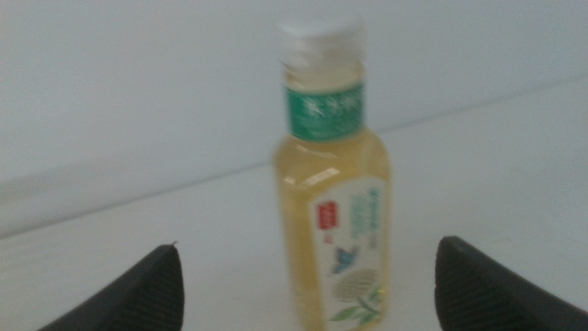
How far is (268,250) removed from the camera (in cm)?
36.0

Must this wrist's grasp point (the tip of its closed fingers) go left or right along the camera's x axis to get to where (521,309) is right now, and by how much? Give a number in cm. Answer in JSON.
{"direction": "right", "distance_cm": 3.8}

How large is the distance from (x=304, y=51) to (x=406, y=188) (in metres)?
0.26

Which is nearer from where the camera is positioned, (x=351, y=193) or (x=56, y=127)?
(x=351, y=193)

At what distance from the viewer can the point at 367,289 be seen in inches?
10.12

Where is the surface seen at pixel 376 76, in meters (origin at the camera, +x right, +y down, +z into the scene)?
(0.088, -0.104, 0.474)

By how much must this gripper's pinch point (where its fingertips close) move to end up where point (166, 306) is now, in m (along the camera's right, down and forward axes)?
(-0.037, 0.006, -0.014)

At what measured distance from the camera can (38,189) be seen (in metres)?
0.42

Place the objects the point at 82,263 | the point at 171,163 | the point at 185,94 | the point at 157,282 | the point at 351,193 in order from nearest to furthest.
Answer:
the point at 157,282
the point at 351,193
the point at 82,263
the point at 185,94
the point at 171,163

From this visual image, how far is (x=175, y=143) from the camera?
444 millimetres

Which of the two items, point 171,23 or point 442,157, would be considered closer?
point 171,23

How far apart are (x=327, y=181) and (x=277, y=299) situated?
15.0 centimetres

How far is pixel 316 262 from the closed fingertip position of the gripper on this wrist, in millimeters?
117

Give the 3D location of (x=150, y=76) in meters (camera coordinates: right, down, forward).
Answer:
(-0.142, -0.087, 0.398)

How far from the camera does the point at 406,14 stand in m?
0.45

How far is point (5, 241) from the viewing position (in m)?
0.41

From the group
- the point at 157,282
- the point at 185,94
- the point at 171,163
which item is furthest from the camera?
the point at 171,163

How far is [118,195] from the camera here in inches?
17.94

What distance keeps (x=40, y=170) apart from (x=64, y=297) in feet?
0.46

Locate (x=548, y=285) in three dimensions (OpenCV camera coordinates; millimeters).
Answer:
(177, 83, 296)

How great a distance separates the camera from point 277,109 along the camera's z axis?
459mm

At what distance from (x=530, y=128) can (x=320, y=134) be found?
0.37 metres

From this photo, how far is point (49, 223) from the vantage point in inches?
17.26

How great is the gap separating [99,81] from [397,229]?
302 mm

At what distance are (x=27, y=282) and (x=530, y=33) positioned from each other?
603mm

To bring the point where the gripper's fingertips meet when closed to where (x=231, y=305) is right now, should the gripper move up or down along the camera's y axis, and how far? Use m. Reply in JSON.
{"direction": "down", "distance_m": 0.076}

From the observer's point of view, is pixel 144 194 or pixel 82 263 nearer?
pixel 82 263
